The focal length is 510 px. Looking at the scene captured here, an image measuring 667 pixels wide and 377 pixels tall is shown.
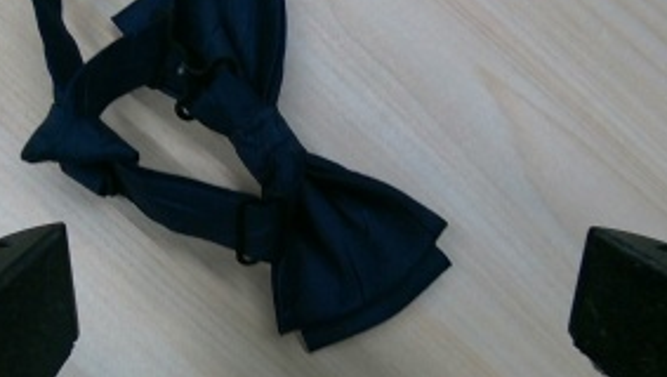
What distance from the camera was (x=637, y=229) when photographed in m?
0.178

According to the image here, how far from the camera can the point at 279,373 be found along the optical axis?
0.493 feet

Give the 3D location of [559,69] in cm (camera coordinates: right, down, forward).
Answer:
(7.4, -3.9, 18.0)

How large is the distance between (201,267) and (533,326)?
0.106 m

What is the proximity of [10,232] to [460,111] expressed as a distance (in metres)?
0.144

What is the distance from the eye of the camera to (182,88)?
0.141 metres

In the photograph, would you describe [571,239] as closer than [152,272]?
No

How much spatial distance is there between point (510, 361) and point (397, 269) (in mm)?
52

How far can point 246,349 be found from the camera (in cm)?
14.9

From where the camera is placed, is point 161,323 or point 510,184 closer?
point 161,323

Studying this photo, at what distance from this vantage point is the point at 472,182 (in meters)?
0.170

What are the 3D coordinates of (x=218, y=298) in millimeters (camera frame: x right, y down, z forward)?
(-35, 33, 150)

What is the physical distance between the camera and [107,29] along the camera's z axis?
15.5 cm

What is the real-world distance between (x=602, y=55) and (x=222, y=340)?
15.5cm

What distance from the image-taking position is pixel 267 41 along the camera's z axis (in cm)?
15.3

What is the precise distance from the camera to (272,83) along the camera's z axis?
0.152m
